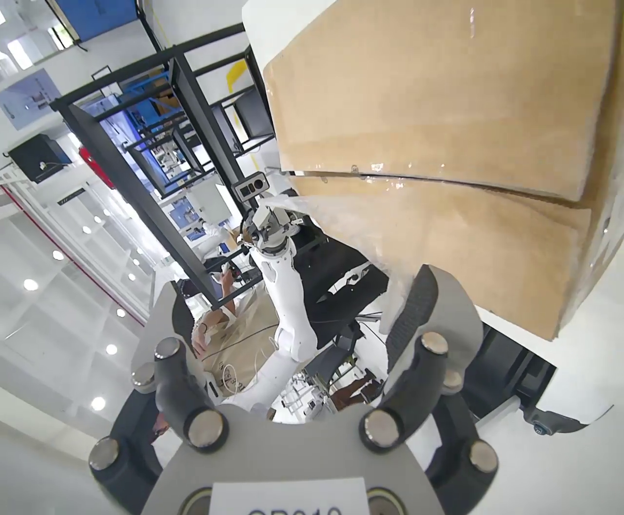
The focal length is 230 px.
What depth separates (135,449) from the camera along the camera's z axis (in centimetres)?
6.6

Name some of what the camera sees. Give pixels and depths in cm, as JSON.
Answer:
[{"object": "box", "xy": [438, 97], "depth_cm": 12.5}]

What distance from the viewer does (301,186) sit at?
0.362 m

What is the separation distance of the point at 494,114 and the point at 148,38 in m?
4.598

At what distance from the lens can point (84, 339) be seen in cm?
381.1

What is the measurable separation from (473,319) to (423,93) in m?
0.130

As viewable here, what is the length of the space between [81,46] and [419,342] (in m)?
4.689

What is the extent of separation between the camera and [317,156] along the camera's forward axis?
26.2 cm

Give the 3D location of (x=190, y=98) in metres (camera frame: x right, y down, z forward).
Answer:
(-0.375, -0.544, 0.760)

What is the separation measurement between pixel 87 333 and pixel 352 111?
17.775 feet

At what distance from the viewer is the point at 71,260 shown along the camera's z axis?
14.560 ft

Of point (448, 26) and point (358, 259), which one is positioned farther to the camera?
point (358, 259)

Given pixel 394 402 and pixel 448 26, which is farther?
pixel 448 26

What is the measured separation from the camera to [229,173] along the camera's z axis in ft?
3.019

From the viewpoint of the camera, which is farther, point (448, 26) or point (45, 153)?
point (45, 153)

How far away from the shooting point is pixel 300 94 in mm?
234

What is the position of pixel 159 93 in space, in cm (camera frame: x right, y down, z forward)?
(-57.7, -67.8, 90.8)

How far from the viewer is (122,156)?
35.47 inches
